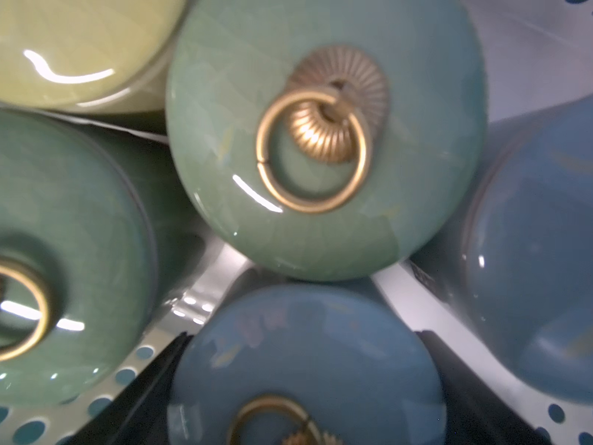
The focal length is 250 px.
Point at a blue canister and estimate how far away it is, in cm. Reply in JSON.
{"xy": [537, 258], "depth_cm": 6.2}
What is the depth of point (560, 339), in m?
0.063
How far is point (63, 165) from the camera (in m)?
0.059
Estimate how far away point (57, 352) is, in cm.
6.2
